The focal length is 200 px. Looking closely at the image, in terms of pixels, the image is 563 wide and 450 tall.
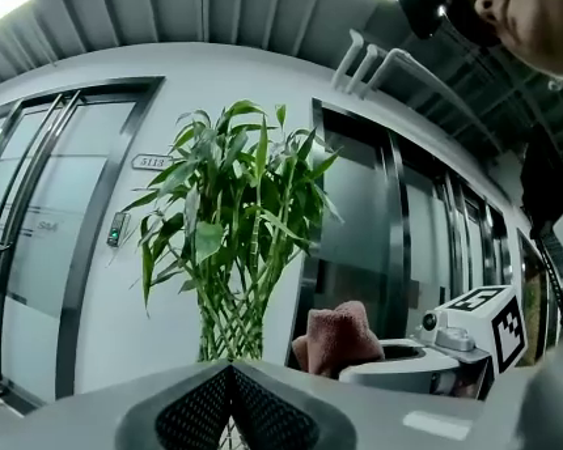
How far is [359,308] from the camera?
0.159 m

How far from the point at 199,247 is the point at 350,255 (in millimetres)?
1016

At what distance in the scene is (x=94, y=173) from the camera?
903mm

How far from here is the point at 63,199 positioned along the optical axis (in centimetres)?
79.1

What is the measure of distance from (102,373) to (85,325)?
27.8cm

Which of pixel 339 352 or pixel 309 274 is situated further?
pixel 309 274

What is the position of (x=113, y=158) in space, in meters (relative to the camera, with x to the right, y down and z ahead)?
(-0.975, -0.458, 0.923)

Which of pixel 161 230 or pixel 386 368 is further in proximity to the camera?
pixel 161 230

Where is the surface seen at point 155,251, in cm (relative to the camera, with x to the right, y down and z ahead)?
(-32.5, 6.1, 44.1)

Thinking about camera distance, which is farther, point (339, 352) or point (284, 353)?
point (284, 353)

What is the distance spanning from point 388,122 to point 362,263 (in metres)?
1.327

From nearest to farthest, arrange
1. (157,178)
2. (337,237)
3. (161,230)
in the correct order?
(161,230)
(157,178)
(337,237)

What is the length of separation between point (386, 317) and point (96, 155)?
2146 mm

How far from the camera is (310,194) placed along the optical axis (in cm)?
60.8

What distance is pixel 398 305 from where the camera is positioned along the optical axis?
1128 mm

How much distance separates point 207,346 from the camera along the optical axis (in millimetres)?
449

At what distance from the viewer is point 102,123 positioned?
1024 mm

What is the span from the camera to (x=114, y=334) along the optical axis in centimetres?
63.7

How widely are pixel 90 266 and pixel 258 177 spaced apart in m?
0.984

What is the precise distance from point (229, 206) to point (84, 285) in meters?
0.947

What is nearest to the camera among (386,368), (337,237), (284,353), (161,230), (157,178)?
(386,368)

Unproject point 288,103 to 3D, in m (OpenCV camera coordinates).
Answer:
(0.082, -0.870, 1.384)

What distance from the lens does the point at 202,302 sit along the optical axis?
1.577ft
